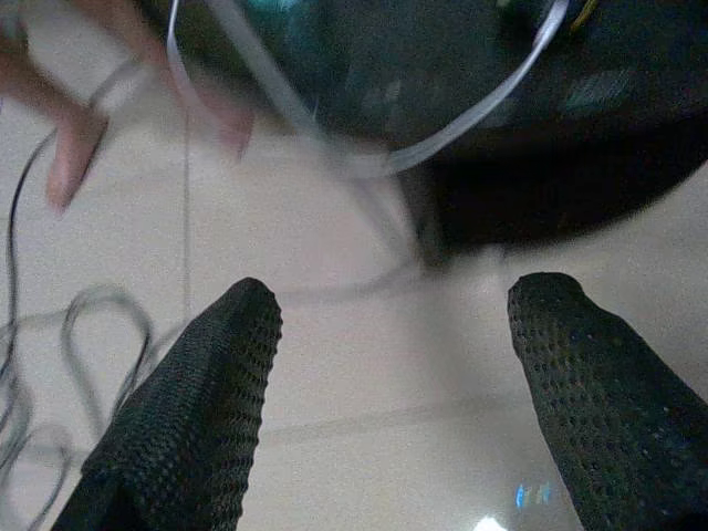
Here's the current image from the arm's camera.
Depth of pixel column 66, row 124 from the viewer?
a: 242 mm
b: 933 mm
c: 123 mm
d: 475 mm
b
Camera-to-pixel column 559, row 360 range?
a: 8 mm
b: 37 mm
c: 18 mm
d: 78 mm
d
Estimate the distance from the camera to pixel column 350, row 381.
a: 716 mm
b: 1370 mm
a
